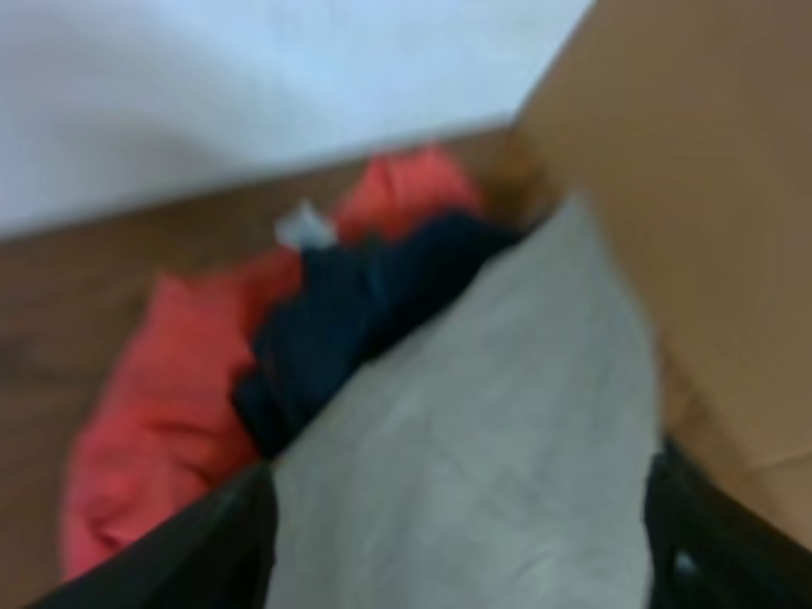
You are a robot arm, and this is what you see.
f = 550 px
[INFO] the navy garment at (381, 286) side relative to gripper (left/right): left
[INFO] end effector advance needed to reach the navy garment at (381, 286): 10in
